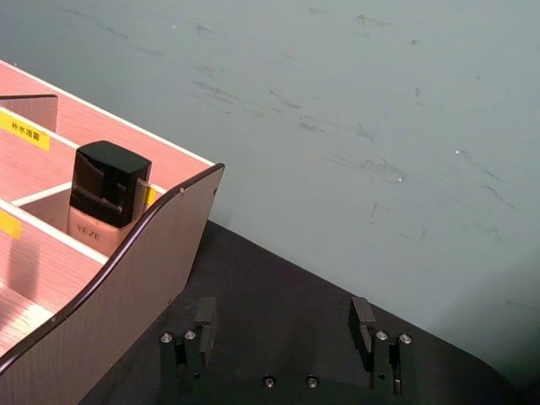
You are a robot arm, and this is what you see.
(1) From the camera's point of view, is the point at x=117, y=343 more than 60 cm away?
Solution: no
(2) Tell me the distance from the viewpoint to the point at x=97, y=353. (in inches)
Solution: around 8.0 in
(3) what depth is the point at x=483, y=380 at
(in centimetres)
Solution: around 36.8 cm
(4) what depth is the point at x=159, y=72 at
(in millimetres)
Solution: around 416 mm
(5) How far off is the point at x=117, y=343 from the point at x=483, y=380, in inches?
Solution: around 15.2 in
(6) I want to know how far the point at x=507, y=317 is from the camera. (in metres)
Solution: around 0.391 m
